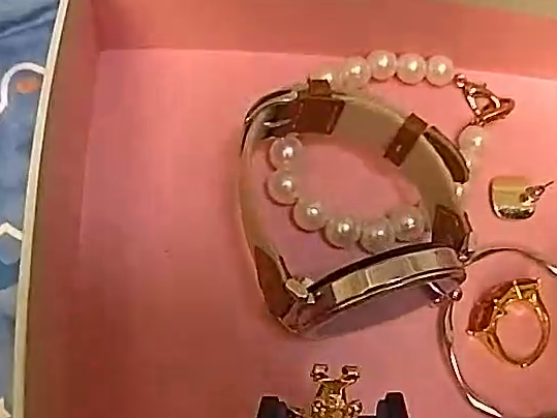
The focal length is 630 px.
Question: Answer down or up: on screen, which way is the pink box seen at (150,349) from the watch?
Answer: down

Question: hey, in this photo is the pink box seen at (150,349) on the left or right side of the watch?
Answer: left

Question: Is the width of the watch larger than 3 inches?
Answer: no

